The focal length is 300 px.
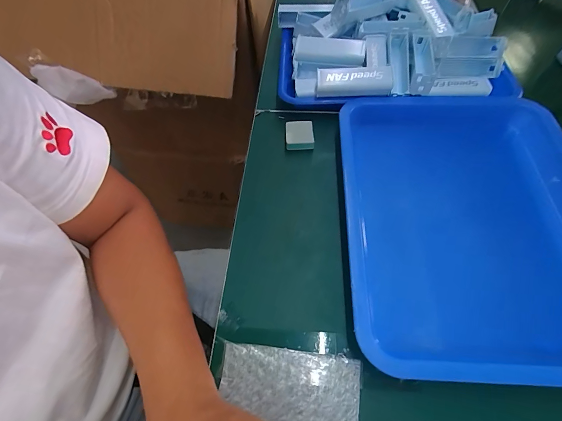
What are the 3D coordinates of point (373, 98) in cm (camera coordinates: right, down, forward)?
(12.8, -15.5, 41.2)

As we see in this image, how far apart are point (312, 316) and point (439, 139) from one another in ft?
1.026

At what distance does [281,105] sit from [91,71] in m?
0.337

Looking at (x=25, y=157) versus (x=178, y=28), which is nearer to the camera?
(x=25, y=157)

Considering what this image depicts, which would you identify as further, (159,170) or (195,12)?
(159,170)

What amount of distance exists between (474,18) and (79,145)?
1.827ft

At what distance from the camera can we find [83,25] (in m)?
0.494

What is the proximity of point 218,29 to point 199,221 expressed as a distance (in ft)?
2.724

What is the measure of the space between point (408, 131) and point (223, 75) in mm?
316

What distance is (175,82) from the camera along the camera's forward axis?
20.03 inches

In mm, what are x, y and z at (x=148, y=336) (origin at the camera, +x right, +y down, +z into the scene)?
(-121, 116, 273)

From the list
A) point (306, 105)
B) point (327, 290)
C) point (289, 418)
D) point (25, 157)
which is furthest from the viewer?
point (306, 105)

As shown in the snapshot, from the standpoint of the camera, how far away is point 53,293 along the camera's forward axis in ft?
0.861

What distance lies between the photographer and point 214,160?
0.844 metres

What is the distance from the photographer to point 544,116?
1.245 feet

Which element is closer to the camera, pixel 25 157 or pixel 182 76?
pixel 25 157

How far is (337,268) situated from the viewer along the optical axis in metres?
0.323

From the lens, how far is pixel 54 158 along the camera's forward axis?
246 millimetres

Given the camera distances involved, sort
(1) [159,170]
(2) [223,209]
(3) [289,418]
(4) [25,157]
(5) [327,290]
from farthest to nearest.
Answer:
1. (2) [223,209]
2. (1) [159,170]
3. (5) [327,290]
4. (3) [289,418]
5. (4) [25,157]

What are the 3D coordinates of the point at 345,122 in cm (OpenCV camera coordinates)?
(9.4, -12.6, 42.7)

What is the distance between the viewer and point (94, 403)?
0.282 metres

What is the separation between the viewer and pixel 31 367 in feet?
0.827

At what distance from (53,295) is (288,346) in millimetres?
214
